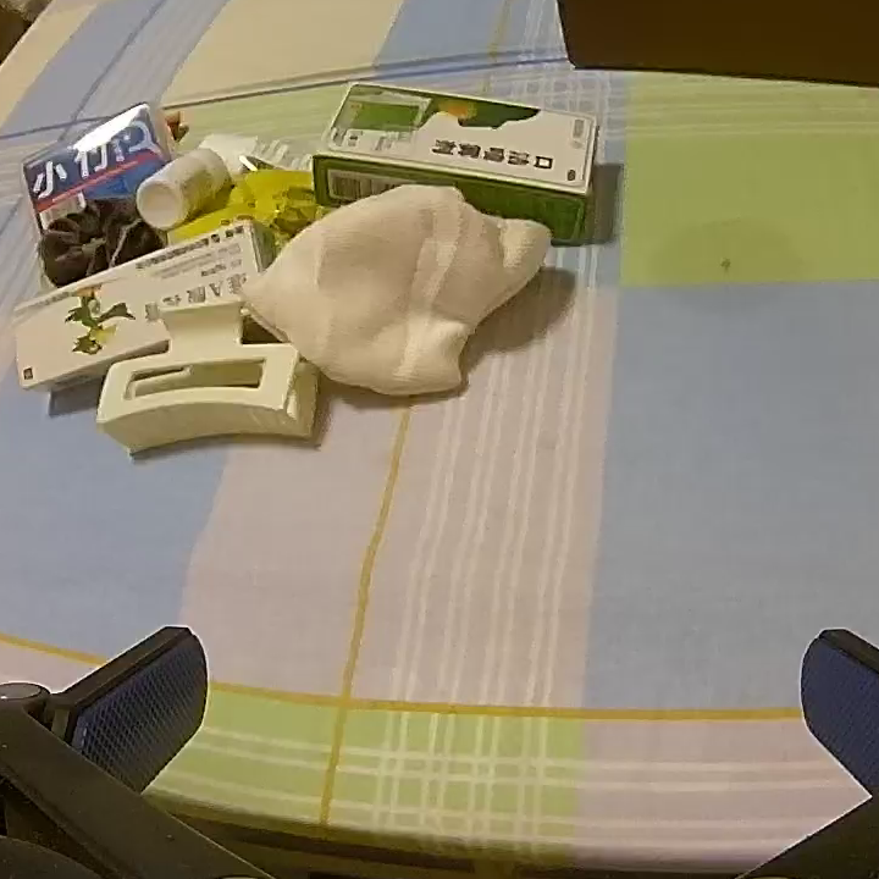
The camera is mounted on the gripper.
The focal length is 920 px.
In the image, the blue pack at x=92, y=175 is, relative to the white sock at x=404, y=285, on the left.
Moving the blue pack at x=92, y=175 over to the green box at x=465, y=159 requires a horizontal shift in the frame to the right.
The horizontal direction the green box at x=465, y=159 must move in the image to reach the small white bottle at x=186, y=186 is left.
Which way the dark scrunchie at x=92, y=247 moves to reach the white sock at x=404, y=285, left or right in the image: right.
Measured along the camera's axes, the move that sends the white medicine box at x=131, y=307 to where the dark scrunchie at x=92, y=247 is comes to 4.5 centimeters left, 3.7 centimeters up and 5.0 centimeters forward.
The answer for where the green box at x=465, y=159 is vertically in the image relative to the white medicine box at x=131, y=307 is up.
